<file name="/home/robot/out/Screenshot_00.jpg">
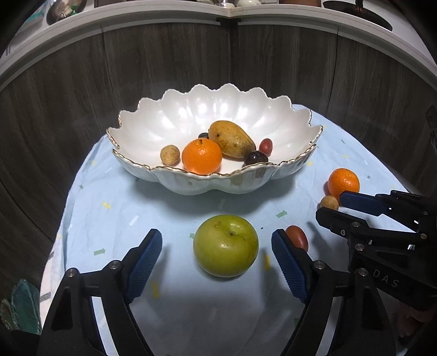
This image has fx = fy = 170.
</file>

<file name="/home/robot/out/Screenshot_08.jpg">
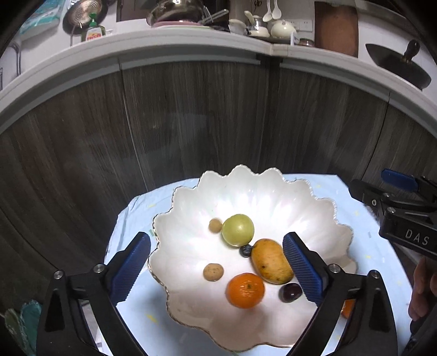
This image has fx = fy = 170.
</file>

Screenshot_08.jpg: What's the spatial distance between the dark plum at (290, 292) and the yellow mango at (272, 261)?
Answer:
The distance is about 5.0 cm.
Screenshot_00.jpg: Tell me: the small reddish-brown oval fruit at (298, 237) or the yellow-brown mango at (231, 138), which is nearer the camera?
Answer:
The small reddish-brown oval fruit is closer to the camera.
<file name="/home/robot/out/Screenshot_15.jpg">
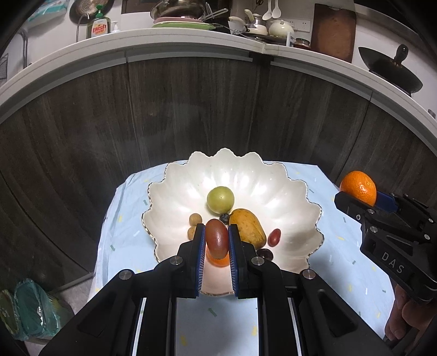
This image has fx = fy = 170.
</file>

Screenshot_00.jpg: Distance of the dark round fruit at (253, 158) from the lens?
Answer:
Estimated at 18.3 cm.
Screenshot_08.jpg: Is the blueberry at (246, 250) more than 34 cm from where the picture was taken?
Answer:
nope
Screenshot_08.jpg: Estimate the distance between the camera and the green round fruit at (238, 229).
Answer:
That's 22.4 cm.
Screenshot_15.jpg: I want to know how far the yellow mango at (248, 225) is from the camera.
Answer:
24.6 cm, roughly.
